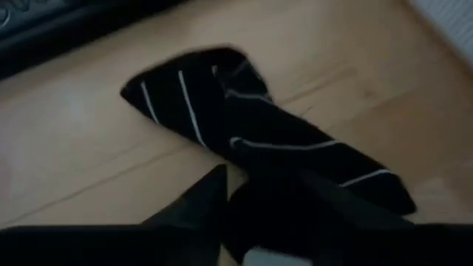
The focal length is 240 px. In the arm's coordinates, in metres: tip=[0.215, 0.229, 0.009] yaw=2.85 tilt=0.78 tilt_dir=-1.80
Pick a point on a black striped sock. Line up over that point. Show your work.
Black striped sock: at (251, 140)
Where the gripper would land: (260, 178)
Gap right in the picture ~ -0.004 m
Gap up in the picture ~ 0.018 m
Picture right, in the arm's axes = (cos(yaw), sin(yaw)) = (cos(2.85), sin(2.85)) = (-0.958, 0.287)
Picture up, in the arm's axes = (-sin(yaw), cos(yaw)) = (-0.287, -0.958)
Move = gap right * picture right + gap up * picture up = -0.004 * (-0.958, 0.287) + 0.018 * (-0.287, -0.958) = (-0.001, -0.018) m
Goal = tip + move = (0.215, 0.229) + (-0.001, -0.018) = (0.214, 0.211) m
Distance to move = sqrt((-0.001)**2 + (-0.018)**2) = 0.018 m
Lined up before moving (within 0.02 m)? 0.018 < 0.02, so yes
